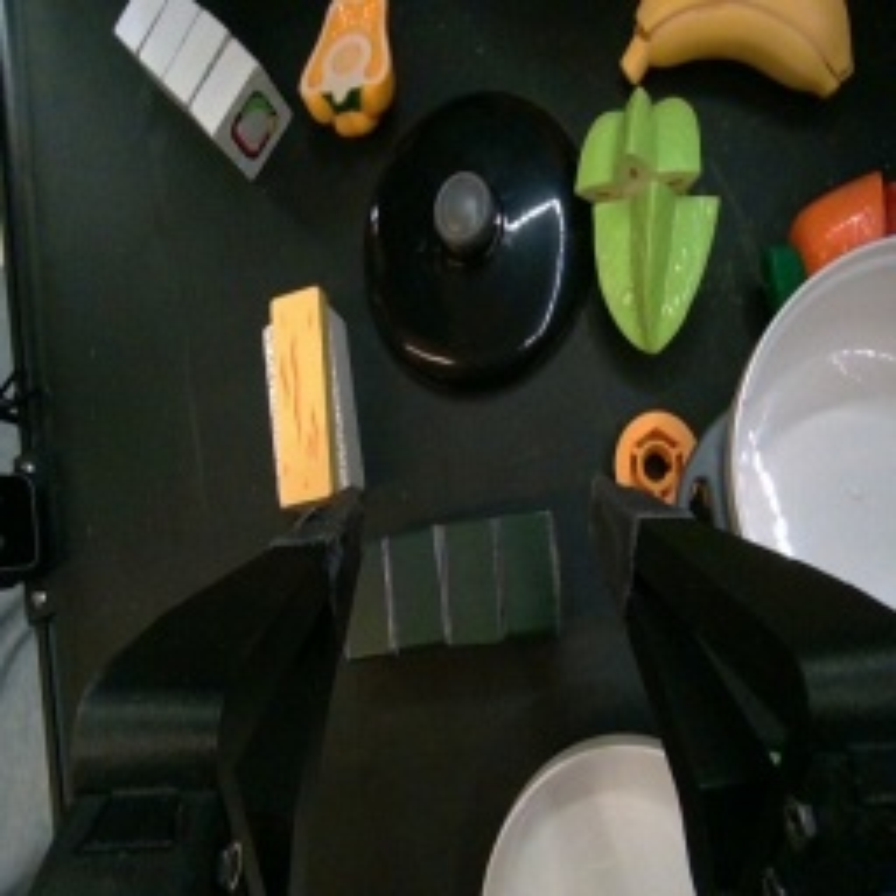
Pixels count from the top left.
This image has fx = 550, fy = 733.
Going to the egg sushi after the dark green block at (456, 582), would the gripper head left or right? Answer in JSON.
=> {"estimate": "left"}
Which way could the green pepper at (649, 218) slide in the image and risk hitting the black lid, left or right? Answer in JSON.
=> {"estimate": "left"}
To drag the egg sushi away from the green pepper at (649, 218), should I pull it leftward in the picture? Answer in JSON.
=> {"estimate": "yes"}
In a top-to-bottom list of what's in the photo, would the egg sushi be placed ahead of the dark green block at (456, 582)? Answer in JSON.
=> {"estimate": "yes"}
